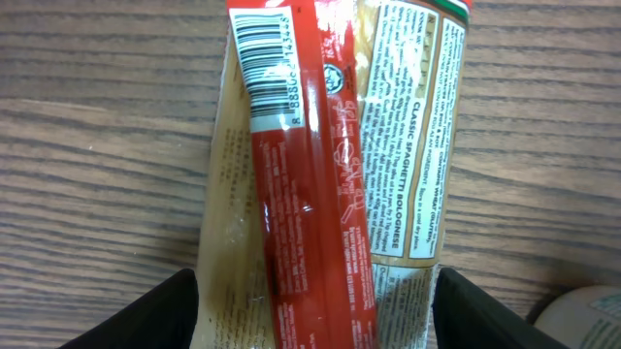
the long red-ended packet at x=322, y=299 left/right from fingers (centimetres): 0.4 to the right
